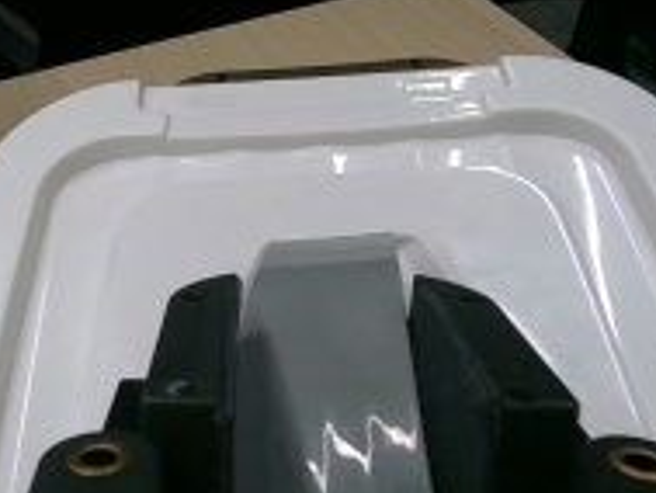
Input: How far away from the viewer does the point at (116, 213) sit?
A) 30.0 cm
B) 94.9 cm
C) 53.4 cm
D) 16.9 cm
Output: D)
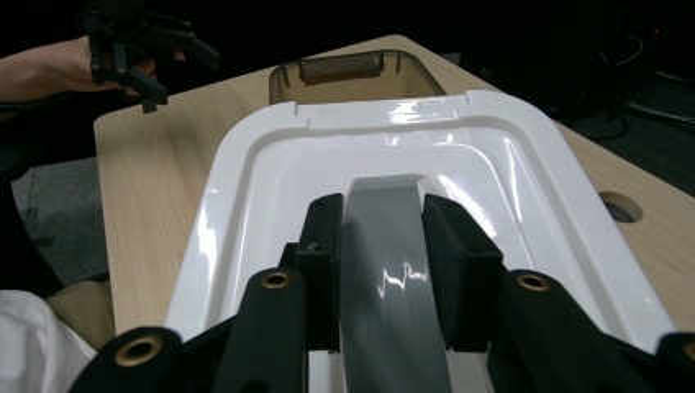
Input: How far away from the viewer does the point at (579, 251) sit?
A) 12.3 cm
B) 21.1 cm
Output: A)
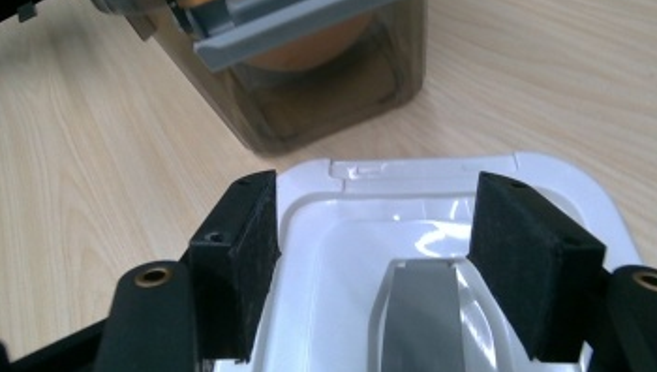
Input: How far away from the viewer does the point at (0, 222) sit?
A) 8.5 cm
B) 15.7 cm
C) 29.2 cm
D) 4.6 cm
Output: C)
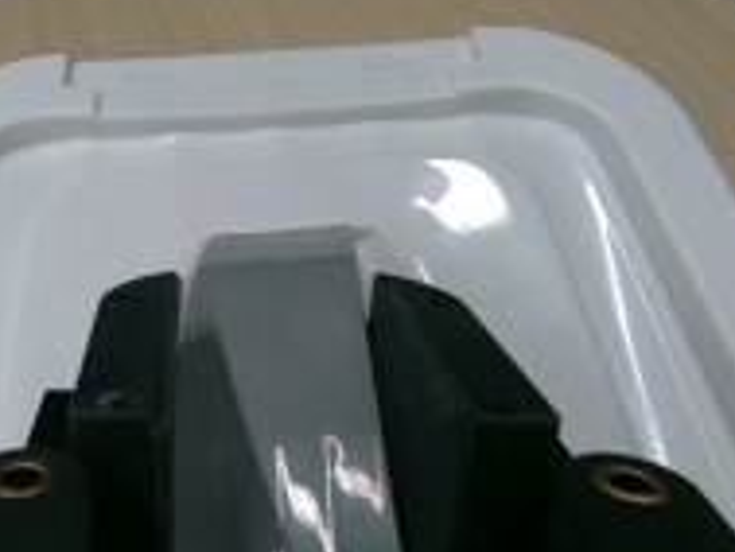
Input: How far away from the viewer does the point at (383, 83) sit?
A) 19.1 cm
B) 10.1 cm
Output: A)
